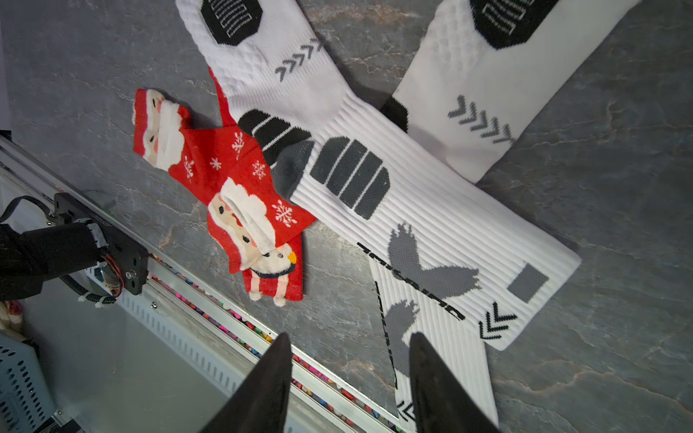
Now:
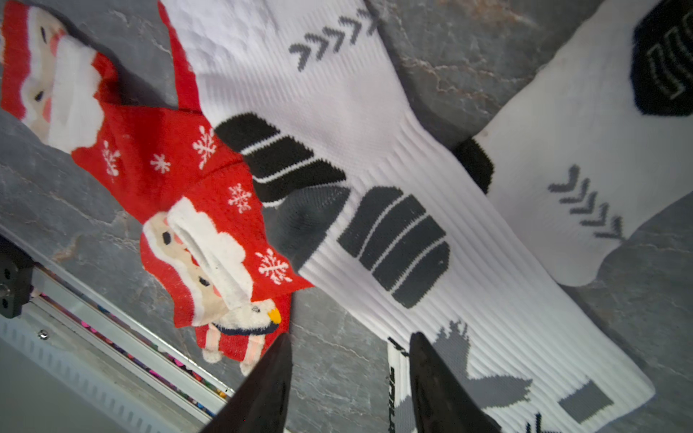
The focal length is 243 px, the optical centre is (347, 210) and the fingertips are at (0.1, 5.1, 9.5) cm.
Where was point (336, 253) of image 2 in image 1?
[311, 183]
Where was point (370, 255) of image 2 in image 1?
[335, 185]
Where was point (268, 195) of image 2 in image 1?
[271, 158]
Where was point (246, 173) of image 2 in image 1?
[261, 152]
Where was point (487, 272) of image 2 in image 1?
[416, 184]
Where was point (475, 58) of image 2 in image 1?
[387, 47]
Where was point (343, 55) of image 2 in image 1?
[304, 67]
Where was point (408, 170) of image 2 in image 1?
[349, 124]
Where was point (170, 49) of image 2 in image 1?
[216, 92]
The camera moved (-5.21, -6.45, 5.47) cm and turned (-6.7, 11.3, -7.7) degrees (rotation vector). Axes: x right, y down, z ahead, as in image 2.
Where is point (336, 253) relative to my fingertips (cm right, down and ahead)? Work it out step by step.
Match in image 1: (311, 183)
Lens distortion: small
With the camera's turn undone = (311, 183) rotated by (6.7, -11.3, 7.7) degrees = (265, 143)
Parallax in y = 143 - 253 = -110 px
Pixels from centre = 143 - 210 = -67 px
Depth = (focal length · move down - pixels from centre · move ahead) / parallax = (243 · (-6.45) - (-67) · 5.47) / (-110) = (-1567.35 - (-366.49)) / (-110) = -1200.86 / (-110) = 10.9 cm
Right of the camera = (x - centre x) · depth / focal length = (336 - 347) · 10.9 / 243 = -0.5 cm
Down from the camera = (y - centre y) · depth / focal length = (253 - 210) · 10.9 / 243 = 1.9 cm
Offset = (right, down, depth) - fingertips = (-0.5, 1.9, 10.9) - (0.1, 5.1, 9.5) = (-0.6, -3.2, 1.4) cm
Between the fingers? no
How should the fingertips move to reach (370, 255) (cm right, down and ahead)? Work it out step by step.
Match in image 1: (335, 185)
Lens distortion: small
With the camera's turn undone = (335, 185) rotated by (6.7, -11.3, 7.7) degrees = (291, 150)
Parallax in y = 150 - 255 = -105 px
Pixels from centre = 150 - 210 = -60 px
Depth = (focal length · move down - pixels from centre · move ahead) / parallax = (243 · (-6.45) - (-60) · 5.47) / (-105) = (-1567.35 - (-328.2)) / (-105) = -1239.15 / (-105) = 11.8 cm
Right of the camera ≈ 1.1 cm
Down from the camera ≈ 2.0 cm
Offset = (right, down, depth) - fingertips = (1.1, 2.0, 11.8) - (0.1, 5.1, 9.5) = (1.0, -3.1, 2.3) cm
Between the fingers? no
